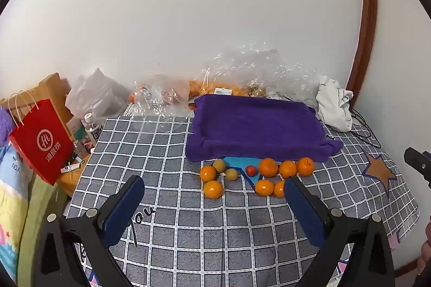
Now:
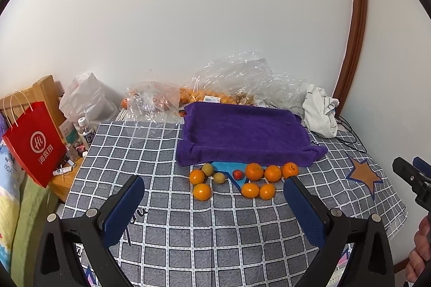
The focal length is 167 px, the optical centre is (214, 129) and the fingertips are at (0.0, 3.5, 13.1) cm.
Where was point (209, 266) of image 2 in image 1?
[219, 269]
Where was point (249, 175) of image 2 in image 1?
[263, 171]
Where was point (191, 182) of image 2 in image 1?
[201, 179]
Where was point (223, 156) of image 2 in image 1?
[236, 151]
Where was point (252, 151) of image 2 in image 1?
[267, 146]
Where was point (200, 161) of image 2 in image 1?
[211, 157]
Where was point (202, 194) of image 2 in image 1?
[213, 192]
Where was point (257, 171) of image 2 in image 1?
[272, 166]
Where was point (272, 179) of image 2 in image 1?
[287, 175]
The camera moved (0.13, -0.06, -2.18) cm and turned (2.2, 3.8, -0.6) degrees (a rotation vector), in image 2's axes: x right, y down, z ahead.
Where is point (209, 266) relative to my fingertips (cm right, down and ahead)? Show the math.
In image 1: (219, 269)
Lens distortion: too large to triangulate
Estimated depth ≈ 20.2 cm
Right of the camera ≈ -0.8 cm
Down from the camera ≈ 22.3 cm
From the fingertips = (right, down, depth) - fingertips = (-0.8, 22.3, 20.2) - (0.0, 3.5, 13.1) = (-0.8, 18.8, 7.1) cm
Between the fingers? no
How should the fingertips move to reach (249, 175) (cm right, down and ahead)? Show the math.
In image 1: (263, 171)
Lens distortion: small
With the camera's turn undone = (263, 171) rotated by (-2.2, -3.8, 0.6) degrees = (251, 178)
Shift in y = 178 - 175 = 3 px, too small to triangulate
Estimated depth ≈ 34.4 cm
Right of the camera ≈ 7.6 cm
Down from the camera ≈ 9.9 cm
From the fingertips = (right, down, depth) - fingertips = (7.6, 9.9, 34.4) - (0.0, 3.5, 13.1) = (7.6, 6.4, 21.3) cm
Between the fingers? no
